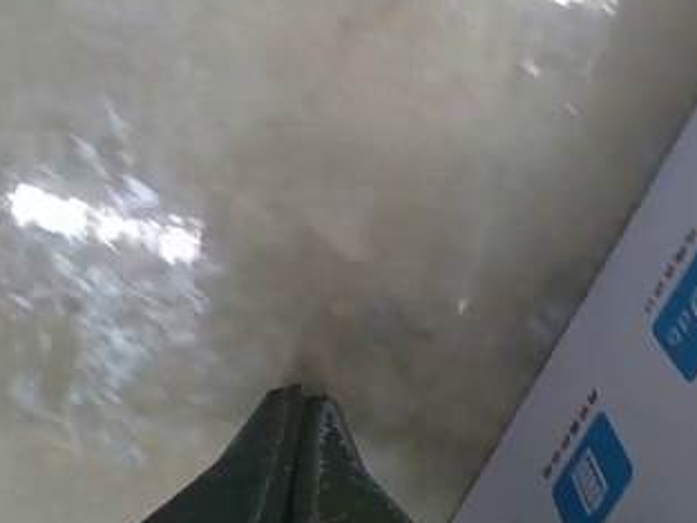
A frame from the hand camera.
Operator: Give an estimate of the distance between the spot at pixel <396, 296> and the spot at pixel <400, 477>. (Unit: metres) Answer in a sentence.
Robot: I'd say 0.036 m.
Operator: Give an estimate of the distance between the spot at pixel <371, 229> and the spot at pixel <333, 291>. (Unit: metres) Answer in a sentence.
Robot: I'd say 0.013 m.
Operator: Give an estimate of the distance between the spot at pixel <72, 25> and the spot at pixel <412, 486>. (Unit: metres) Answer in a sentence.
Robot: I'd say 0.097 m.
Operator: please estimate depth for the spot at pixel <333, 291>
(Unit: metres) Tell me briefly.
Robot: About 0.144 m.
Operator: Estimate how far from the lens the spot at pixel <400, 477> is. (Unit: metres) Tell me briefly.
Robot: Approximately 0.158 m.
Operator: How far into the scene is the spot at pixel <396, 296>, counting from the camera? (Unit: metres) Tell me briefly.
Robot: Looks like 0.145 m.
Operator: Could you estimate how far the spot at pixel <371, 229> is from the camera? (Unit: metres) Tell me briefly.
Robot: Depth: 0.140 m.
